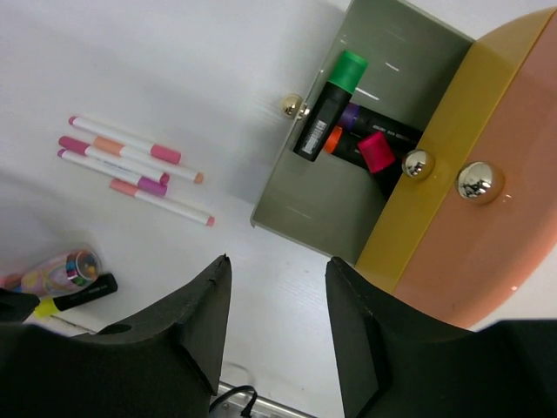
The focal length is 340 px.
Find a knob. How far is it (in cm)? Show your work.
Location: (480, 182)
Opposite edges: (470, 201), (489, 164)
Size in pixels = √((489 - 470)² + (201 - 164)²) = 42 px
Physical size ≈ 2.0 cm
Depth = focal length × physical size / size in pixels = 340 × 2.0 / 42 = 16.2 cm
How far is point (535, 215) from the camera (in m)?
0.145
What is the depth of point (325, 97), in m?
0.316
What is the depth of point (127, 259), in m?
0.408
